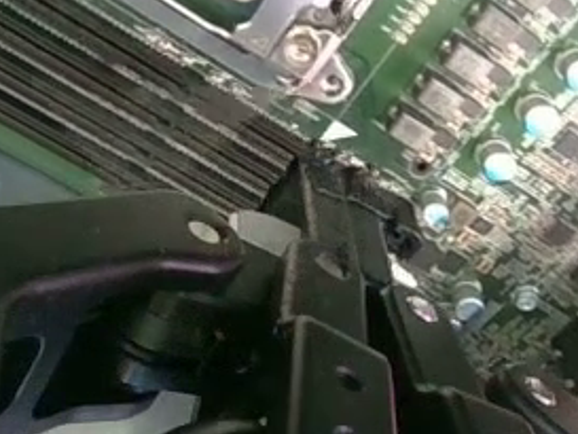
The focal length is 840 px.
Query: Am I right that pixel (511, 147) is closer to the camera than pixel (134, 303), or not?
Result: No
Query: Between pixel (11, 282) and pixel (246, 96), which is nearer the lens?
Result: Pixel (11, 282)
Query: Compute the depth of pixel (517, 424) in camera coordinates.
Result: 9.9 centimetres
